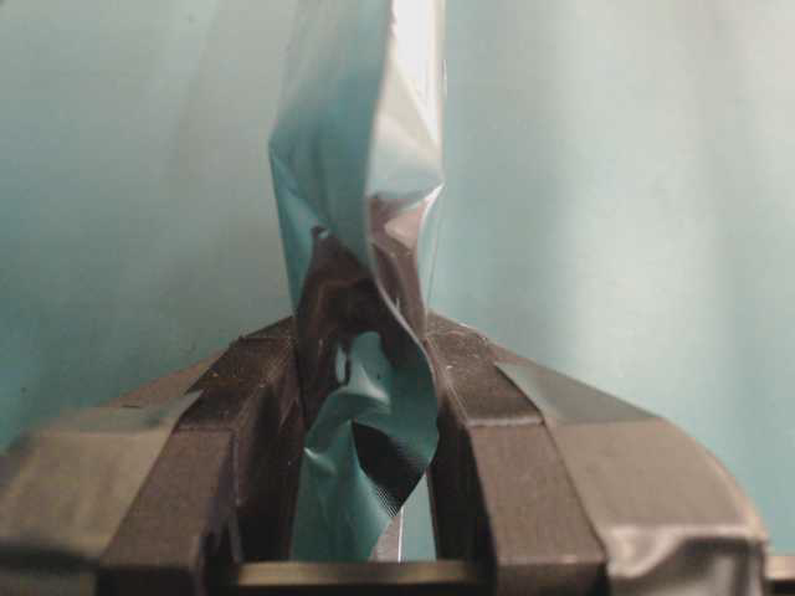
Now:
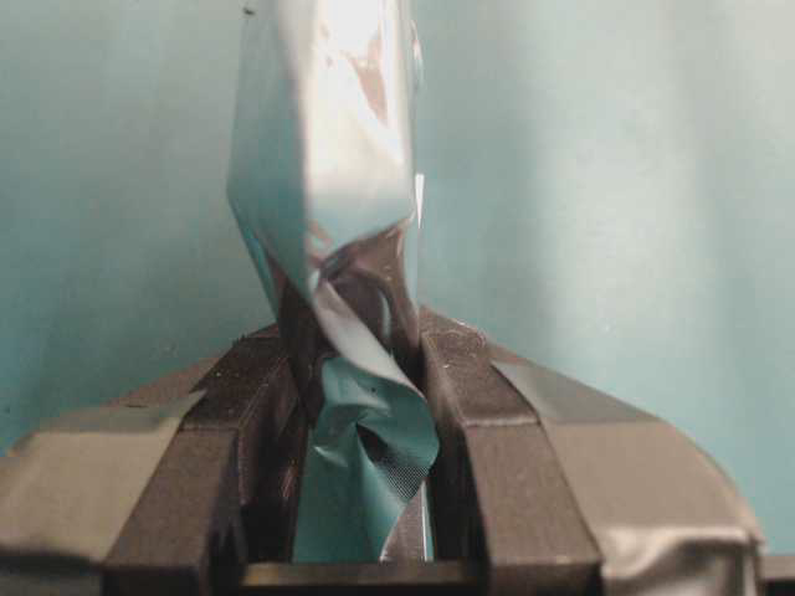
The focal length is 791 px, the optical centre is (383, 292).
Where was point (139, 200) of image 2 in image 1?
[158, 215]
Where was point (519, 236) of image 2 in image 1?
[516, 275]
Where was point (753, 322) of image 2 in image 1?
[729, 369]
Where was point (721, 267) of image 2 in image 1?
[700, 318]
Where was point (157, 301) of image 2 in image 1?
[167, 309]
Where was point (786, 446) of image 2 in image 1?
[761, 484]
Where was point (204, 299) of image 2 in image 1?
[214, 311]
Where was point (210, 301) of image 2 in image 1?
[220, 313]
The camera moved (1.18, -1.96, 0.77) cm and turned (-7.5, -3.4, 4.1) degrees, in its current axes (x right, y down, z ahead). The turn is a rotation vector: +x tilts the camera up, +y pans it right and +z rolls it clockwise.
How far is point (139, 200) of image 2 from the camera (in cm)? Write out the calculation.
Match in image 1: (158, 215)
Lens distortion: small
With the camera's turn undone = (158, 215) rotated by (7.5, 3.4, -4.1) degrees = (195, 125)
Parallax in y = 125 - 200 = -75 px
Pixels from centre = 125 - 292 = -167 px
Depth = (focal length * move down - pixels from centre * move ahead) / parallax = (791 * (-1.96) - (-167) * 0.77) / (-75) = (-1550.36 - (-128.59)) / (-75) = -1421.77 / (-75) = 19.0 cm
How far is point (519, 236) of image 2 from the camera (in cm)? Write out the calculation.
Match in image 1: (516, 275)
Lens distortion: small
With the camera's turn undone = (516, 275) rotated by (7.5, 3.4, -4.1) degrees = (561, 158)
Parallax in y = 158 - 236 = -78 px
Pixels from centre = 158 - 292 = -134 px
Depth = (focal length * move down - pixels from centre * move ahead) / parallax = (791 * (-1.96) - (-134) * 0.77) / (-78) = (-1550.36 - (-103.18)) / (-78) = -1447.18 / (-78) = 18.6 cm
